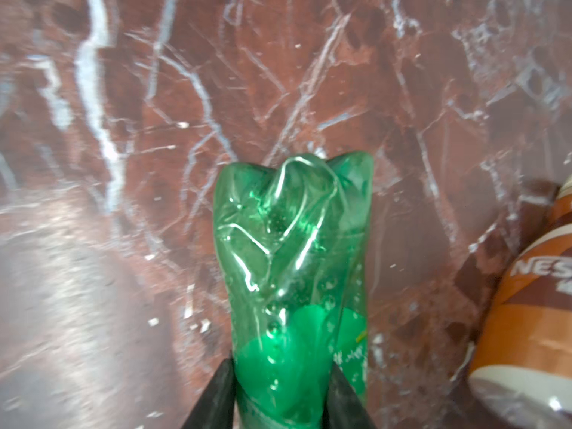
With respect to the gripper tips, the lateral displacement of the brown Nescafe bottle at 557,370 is 13 centimetres to the right.
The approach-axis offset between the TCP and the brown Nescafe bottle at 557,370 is 1 centimetre.
